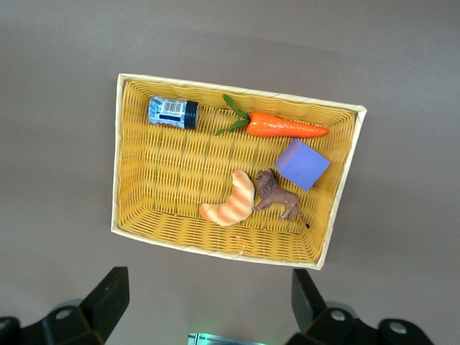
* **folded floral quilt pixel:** No folded floral quilt in view
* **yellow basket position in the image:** [133, 208]
